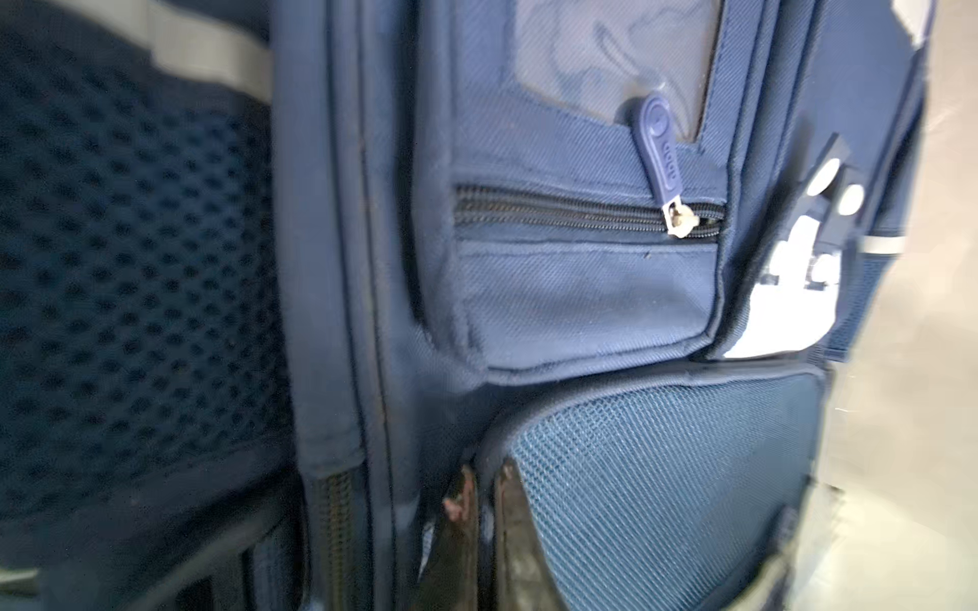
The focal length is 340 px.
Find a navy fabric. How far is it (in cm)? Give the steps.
Pixel: (144, 385)
Edges: (145, 55), (145, 528)
Apparent span = 528 − 55 = 473 px
Real span ≈ 8.2 cm
Distance = focal length × real span ÷ apparent span = 340 × 8.2 ÷ 473 = 5.9 cm
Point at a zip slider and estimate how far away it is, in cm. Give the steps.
Pixel: (653, 134)
Edges: (645, 99), (682, 237)
Apparent span = √((682 − 645)² + (237 − 99)²) = 143 px
Real span ≈ 4.6 cm
Distance = focal length × real span ÷ apparent span = 340 × 4.6 ÷ 143 = 10.9 cm
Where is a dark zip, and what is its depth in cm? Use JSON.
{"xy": [484, 204], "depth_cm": 7.9}
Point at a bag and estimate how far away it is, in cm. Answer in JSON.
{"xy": [551, 251], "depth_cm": 9.5}
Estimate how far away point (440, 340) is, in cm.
8.5
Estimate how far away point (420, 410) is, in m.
0.087
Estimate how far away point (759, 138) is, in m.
0.141
